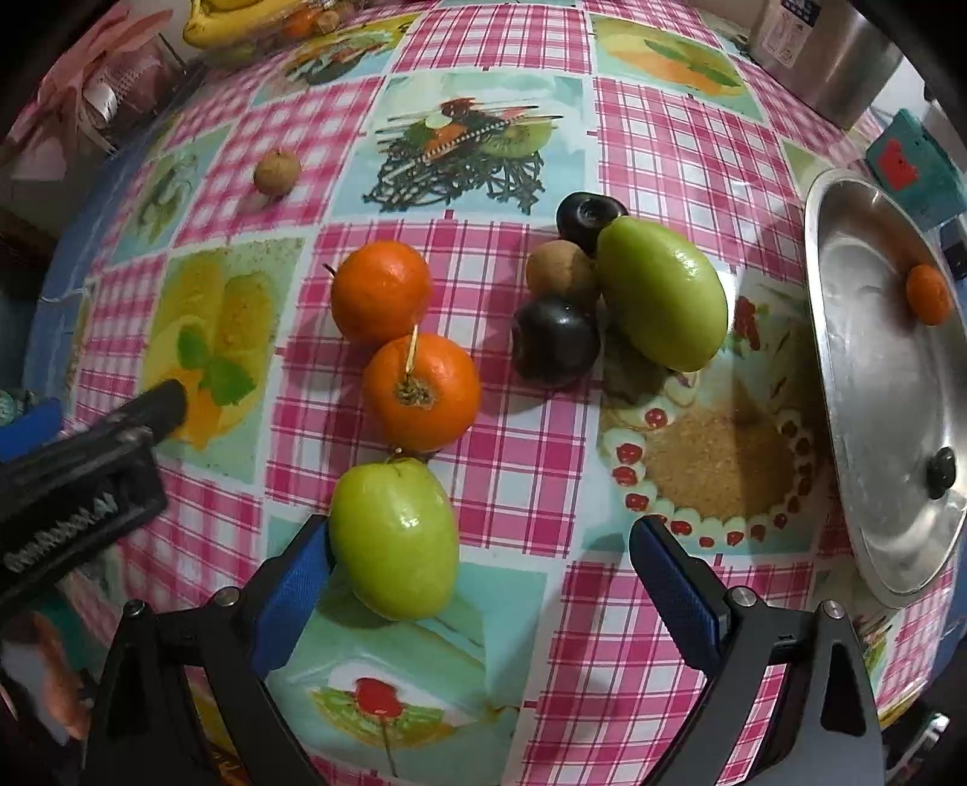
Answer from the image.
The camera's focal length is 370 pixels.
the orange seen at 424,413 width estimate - 32 mm
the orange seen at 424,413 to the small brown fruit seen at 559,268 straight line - 61 mm
